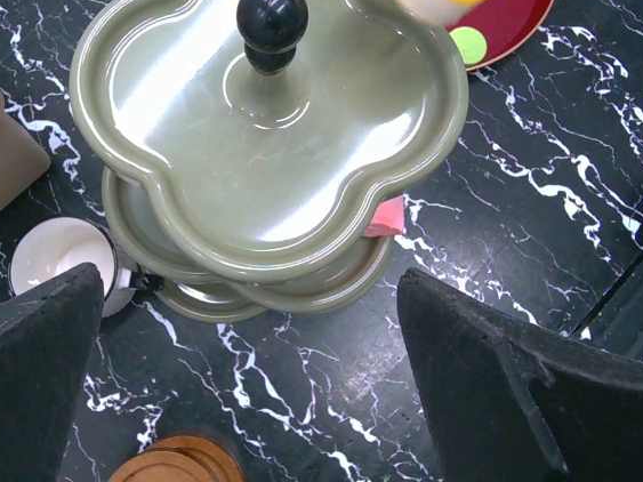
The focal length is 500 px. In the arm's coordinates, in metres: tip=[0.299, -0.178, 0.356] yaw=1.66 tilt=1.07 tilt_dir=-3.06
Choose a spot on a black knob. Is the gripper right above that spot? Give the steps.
Black knob: pixel (273, 10)
Where the gripper would land: (246, 285)
Error right in the image ≈ 0.008 m
Error up in the image ≈ 0.103 m
Image right, in the arm's axes = (cos(yaw), sin(yaw)) = (cos(1.66), sin(1.66)) = (-0.089, 0.996)
Image up, in the arm's axes = (-sin(yaw), cos(yaw)) = (-0.996, -0.089)
Move = error right × image right + error up × image up = 0.008 × (-0.089, 0.996) + 0.103 × (-0.996, -0.089) = (-0.103, -0.001) m
New position = tip + move = (0.299, -0.178) + (-0.103, -0.001) = (0.196, -0.179) m
Length of the move = √((-0.103)² + (-0.001)²) = 0.103 m
Lined up (within 0.02 m)? 0.103 ≥ 0.02, so no
